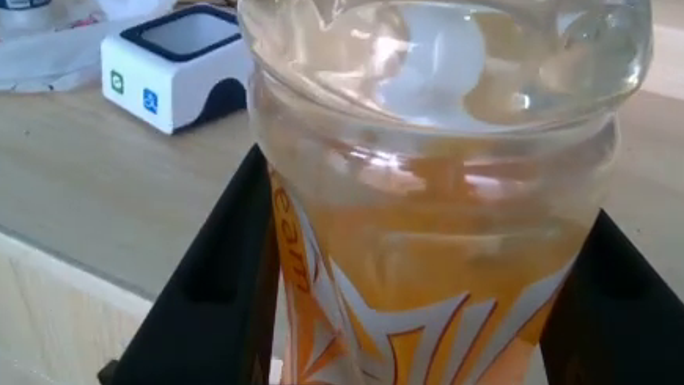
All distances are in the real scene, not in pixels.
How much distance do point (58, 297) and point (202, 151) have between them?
0.136 meters

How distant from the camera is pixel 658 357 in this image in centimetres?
7.1

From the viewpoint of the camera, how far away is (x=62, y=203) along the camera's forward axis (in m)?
0.321

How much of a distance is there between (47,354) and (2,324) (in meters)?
0.040

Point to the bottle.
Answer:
(442, 69)

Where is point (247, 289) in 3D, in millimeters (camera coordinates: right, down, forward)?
(-15, 15, 83)

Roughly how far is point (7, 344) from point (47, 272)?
0.124 metres

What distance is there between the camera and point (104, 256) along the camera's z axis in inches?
11.33

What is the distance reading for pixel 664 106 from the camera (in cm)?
52.2

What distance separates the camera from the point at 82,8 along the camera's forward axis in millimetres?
593

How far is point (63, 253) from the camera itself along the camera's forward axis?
0.286 meters

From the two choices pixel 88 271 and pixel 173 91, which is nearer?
pixel 88 271

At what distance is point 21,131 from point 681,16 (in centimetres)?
60.2

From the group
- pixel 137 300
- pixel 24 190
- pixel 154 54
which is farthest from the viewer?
pixel 154 54

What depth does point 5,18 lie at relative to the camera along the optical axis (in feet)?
1.781

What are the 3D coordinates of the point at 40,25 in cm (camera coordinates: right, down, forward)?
(-32.6, -18.1, 55.7)

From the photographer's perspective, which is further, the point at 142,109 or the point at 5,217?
the point at 142,109

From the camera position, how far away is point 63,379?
357 mm
